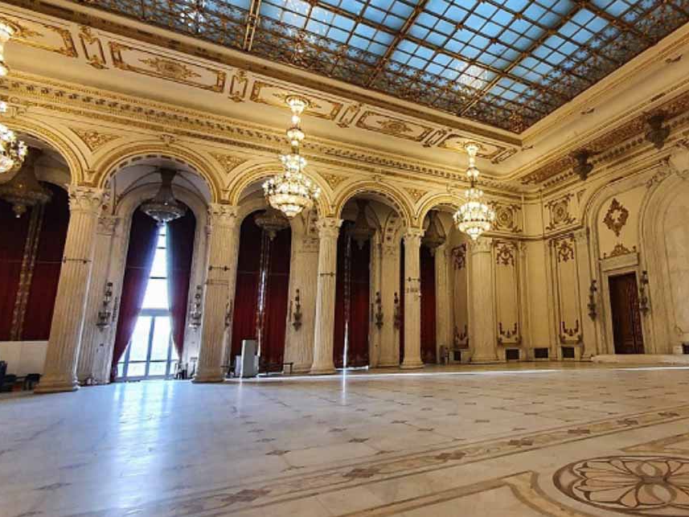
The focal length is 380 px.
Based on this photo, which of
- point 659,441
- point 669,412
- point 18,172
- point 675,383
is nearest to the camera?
point 659,441

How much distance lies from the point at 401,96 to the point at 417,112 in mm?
600

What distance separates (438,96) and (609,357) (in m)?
7.38

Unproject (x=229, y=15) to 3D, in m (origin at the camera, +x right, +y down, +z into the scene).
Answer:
(-1.96, -4.14, 6.55)

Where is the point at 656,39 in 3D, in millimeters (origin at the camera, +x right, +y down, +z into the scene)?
(5714, -4006, 7040)

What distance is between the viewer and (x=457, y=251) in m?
12.9

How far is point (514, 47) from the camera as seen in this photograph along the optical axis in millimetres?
7424

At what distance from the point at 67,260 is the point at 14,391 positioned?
9.26 ft

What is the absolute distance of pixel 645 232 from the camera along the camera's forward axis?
9218 mm

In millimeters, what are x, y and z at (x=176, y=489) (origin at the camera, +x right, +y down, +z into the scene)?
(-747, 1025, 1706)

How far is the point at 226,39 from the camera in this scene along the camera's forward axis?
711cm

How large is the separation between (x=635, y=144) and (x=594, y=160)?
101cm

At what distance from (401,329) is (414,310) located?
6.87 feet

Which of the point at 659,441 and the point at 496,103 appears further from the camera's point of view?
the point at 496,103

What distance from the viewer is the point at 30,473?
1.99 m

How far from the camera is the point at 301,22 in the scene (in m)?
6.78

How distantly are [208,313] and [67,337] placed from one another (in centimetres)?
243

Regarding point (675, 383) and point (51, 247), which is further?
point (51, 247)

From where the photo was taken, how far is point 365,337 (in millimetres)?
11720

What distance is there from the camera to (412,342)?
977 centimetres

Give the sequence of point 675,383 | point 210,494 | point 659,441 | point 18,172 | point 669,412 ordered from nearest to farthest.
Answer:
point 210,494
point 659,441
point 669,412
point 675,383
point 18,172

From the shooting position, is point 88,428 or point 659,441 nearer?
point 659,441

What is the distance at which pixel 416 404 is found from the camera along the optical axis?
3.89 meters
